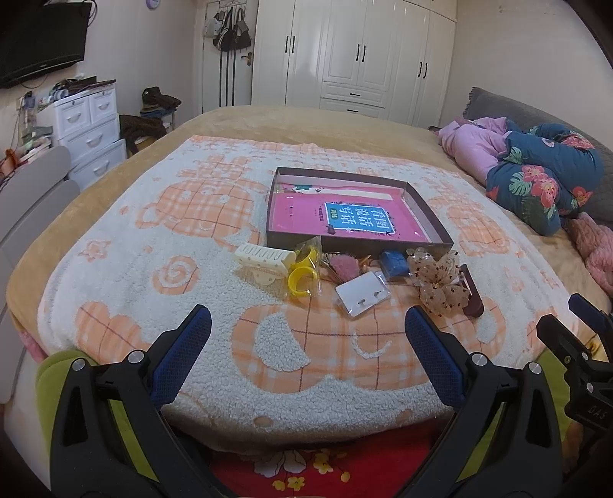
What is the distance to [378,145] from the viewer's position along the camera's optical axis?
894 mm

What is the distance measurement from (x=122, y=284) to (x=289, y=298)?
0.738 ft

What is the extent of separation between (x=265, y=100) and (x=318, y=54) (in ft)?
2.708

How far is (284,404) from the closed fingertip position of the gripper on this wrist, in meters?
0.129

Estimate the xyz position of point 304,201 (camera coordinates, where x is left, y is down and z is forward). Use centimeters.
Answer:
(0.4, -8.0, 44.4)

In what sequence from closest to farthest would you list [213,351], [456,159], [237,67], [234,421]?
[234,421]
[213,351]
[456,159]
[237,67]

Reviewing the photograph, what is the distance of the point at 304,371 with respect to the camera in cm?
20.6

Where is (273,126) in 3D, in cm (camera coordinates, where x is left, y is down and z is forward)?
(14.4, -51.3, 93.9)

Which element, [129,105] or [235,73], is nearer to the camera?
[129,105]

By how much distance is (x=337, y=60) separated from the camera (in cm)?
203.6

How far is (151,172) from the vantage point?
0.485m

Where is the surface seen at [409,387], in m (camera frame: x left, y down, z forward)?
(-0.107, 0.149, 0.195)

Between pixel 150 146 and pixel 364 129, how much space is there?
3.362 ft

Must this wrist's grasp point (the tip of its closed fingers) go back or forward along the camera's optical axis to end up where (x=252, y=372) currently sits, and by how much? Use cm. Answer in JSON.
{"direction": "forward", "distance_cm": 6.9}

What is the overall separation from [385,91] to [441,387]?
9.788 feet

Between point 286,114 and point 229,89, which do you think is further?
point 229,89

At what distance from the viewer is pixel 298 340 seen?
0.742 feet

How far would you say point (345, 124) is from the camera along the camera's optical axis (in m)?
1.163

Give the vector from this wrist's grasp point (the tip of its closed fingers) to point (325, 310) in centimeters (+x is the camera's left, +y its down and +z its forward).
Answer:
(-2.1, 4.0, 12.9)

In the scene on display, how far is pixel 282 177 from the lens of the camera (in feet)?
1.594

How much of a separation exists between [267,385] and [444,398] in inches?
6.96

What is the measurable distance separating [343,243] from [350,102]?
2.660 metres

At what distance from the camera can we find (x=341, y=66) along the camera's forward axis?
2080 millimetres

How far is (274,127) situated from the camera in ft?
3.049

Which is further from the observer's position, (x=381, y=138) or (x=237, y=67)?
(x=237, y=67)

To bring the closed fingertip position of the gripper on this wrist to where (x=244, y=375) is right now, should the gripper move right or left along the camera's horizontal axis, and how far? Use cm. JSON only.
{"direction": "left", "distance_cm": 5.9}

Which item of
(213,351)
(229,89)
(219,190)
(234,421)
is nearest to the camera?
(234,421)
